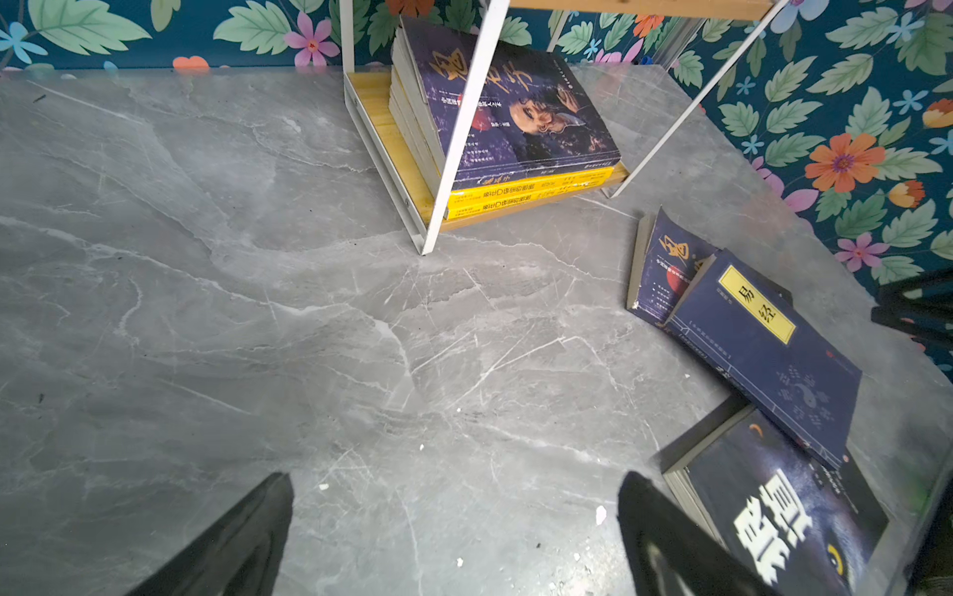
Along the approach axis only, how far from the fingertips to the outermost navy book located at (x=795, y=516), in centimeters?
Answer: 12 centimeters
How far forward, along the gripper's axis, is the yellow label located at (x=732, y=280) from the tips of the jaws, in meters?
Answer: 0.29 meters
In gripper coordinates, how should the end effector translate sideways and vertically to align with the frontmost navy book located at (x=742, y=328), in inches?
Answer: right: 12 inches, then down: 4 inches
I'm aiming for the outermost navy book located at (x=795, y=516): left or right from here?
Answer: right
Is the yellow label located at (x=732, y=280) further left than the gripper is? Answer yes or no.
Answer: no
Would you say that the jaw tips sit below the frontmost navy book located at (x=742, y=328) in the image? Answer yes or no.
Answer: yes
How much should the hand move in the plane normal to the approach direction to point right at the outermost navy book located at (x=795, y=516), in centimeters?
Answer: right: 31 centimeters, then down: 21 centimeters
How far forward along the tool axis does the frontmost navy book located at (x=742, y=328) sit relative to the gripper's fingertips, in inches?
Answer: 10 inches
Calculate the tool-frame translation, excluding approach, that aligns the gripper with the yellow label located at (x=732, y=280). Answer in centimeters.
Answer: right: 32 centimeters, then down: 6 centimeters
